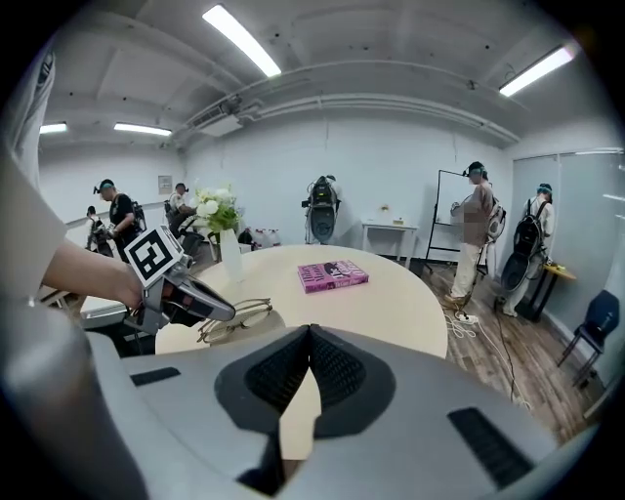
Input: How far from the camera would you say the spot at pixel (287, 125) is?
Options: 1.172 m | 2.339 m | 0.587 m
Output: 2.339 m
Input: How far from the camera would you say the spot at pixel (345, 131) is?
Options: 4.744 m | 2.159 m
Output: 2.159 m
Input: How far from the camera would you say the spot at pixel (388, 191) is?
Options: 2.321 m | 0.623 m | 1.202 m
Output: 2.321 m
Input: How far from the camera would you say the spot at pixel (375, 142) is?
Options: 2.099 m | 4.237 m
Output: 2.099 m
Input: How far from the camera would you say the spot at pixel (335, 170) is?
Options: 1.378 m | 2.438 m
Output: 2.438 m
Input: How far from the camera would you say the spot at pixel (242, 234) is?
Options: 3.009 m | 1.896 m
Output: 3.009 m
